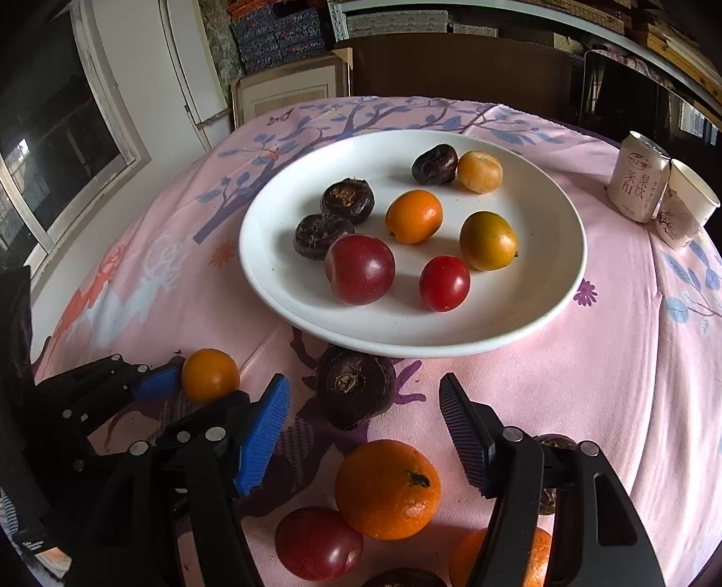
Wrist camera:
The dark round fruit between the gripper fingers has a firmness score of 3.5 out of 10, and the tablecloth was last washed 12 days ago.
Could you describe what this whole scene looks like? A table with a pink cloth decorated with branches and deer holds a large white plate of small round fruits in red, orange, yellow and dark purple. More fruit lies on the cloth in front of the plate, near black gripper fingers, one with a blue pad. A can and a cup stand at the right, with a window to the left and stacked items in the background.
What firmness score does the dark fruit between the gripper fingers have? 3.5 out of 10
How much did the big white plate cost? The photo can't tell me that.
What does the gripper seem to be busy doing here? It seems to be picking up fruit from the table, probably to put on the plate.
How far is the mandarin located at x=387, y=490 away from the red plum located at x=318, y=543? ~1.4 inches
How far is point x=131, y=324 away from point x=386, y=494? ~10.5 inches
